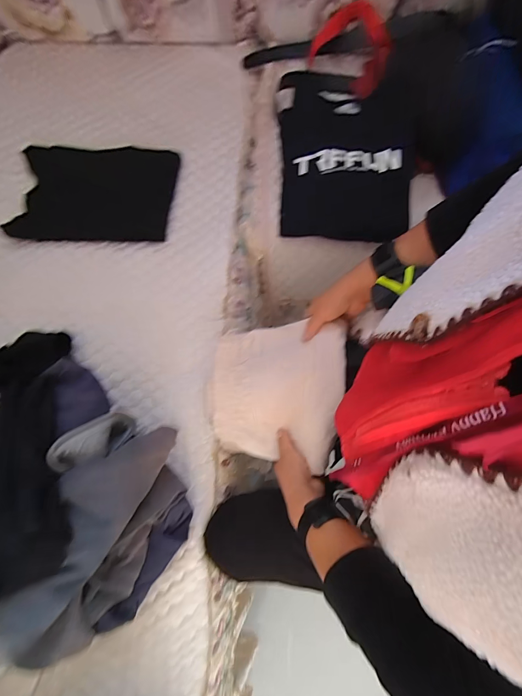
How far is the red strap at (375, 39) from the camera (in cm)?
72.4
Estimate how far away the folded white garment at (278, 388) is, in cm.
50.8
